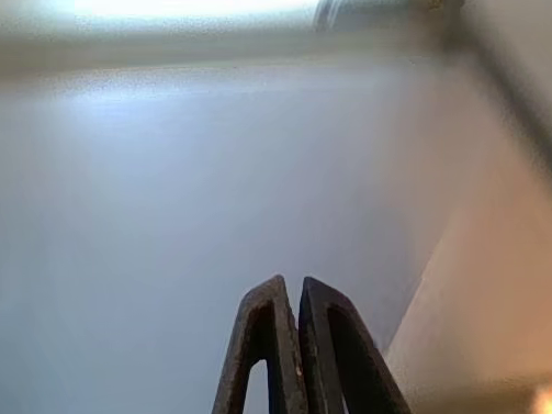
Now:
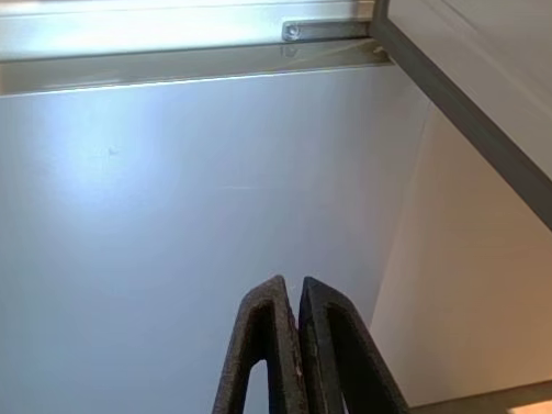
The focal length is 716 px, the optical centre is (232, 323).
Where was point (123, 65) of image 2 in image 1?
[100, 47]
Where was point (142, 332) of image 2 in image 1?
[123, 346]
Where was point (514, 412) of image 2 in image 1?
[538, 403]
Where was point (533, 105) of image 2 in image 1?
out of view
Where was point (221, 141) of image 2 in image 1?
[226, 149]
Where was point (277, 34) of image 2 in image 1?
[310, 4]
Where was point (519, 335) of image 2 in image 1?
out of view
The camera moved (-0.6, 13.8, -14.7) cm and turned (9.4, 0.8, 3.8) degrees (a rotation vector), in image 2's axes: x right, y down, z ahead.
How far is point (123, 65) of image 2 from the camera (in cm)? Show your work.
Match in image 1: (100, 47)
Lens distortion: small
Corrected for the turn = (100, 47) rotated by (-9.4, -0.8, -3.8) degrees = (83, 183)
Parallax in y = 183 − 65 = 118 px
Pixels from centre = 183 − 323 = -140 px
Depth = (focal length × move down − pixels from centre × move ahead) / parallax = (716 × 13.8 − (-140) × (-14.7)) / 118 = (9880.8 − 2058) / 118 = 7822.8 / 118 = 66.3 cm
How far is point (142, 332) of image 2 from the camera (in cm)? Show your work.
Match in image 1: (123, 346)
Lens distortion: small
Corrected for the turn = (123, 346) rotated by (-9.4, -0.8, -3.8) degrees = (116, 473)
Parallax in y = 473 − 332 = 141 px
Pixels from centre = 473 − 323 = 150 px
Depth = (focal length × move down − pixels from centre × move ahead) / parallax = (716 × 13.8 − 150 × (-14.7)) / 141 = (9880.8 − (-2205)) / 141 = 12085.8 / 141 = 85.7 cm
